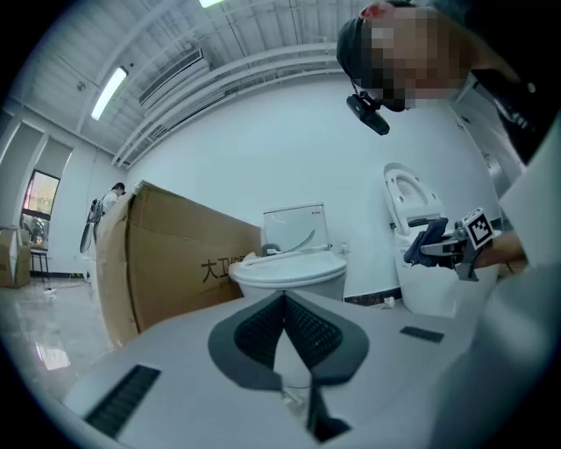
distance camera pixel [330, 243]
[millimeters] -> 875
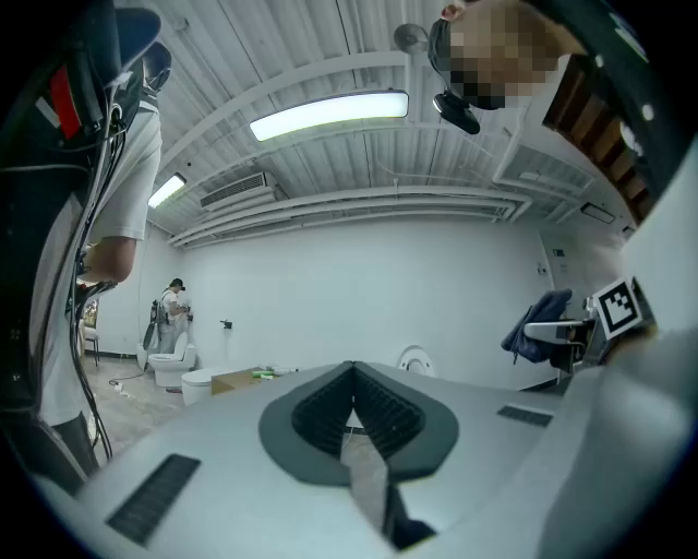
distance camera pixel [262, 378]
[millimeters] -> 1271
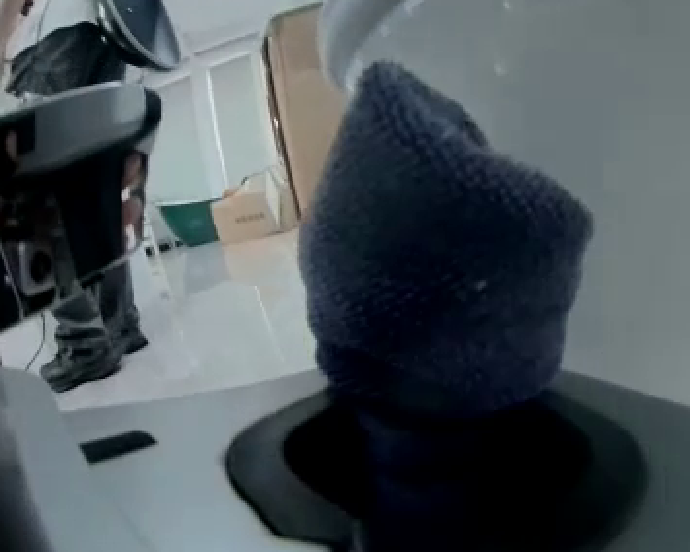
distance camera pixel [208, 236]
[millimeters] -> 3765
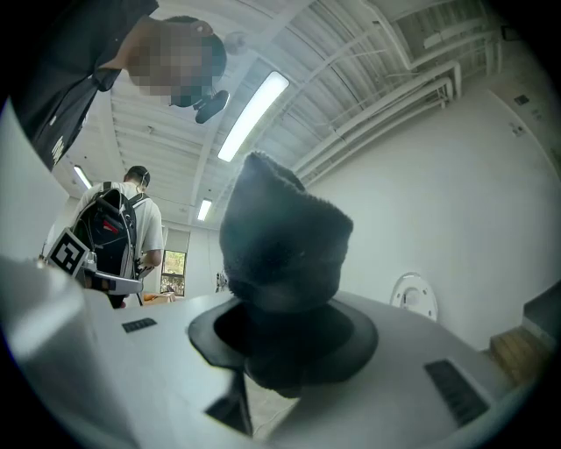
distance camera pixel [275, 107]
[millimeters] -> 1220
